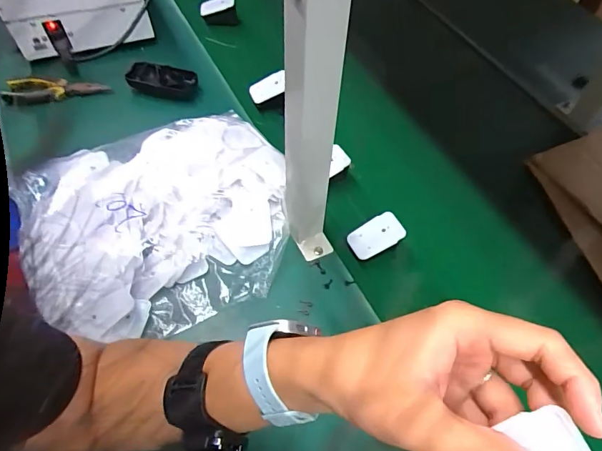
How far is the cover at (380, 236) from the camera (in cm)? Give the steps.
Opposite edges: (351, 252), (399, 222)
Actual size ≈ 7.2 cm
Apparent size = sqrt((399 - 351)^2 + (252 - 222)^2) = 57 px
Focal length ≈ 410 px
Depth = focal length * actual size / apparent size = 410 * 7.2 / 57 = 51.8 cm
